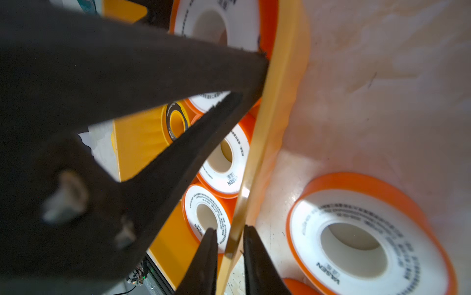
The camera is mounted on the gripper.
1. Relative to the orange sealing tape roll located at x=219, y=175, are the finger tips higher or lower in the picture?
The finger tips are lower in the picture.
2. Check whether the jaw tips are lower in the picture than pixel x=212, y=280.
No.
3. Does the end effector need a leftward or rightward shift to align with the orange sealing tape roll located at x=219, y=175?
My answer: left.
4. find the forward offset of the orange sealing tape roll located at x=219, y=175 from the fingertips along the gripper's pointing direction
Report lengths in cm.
Estimated 5.6 cm.
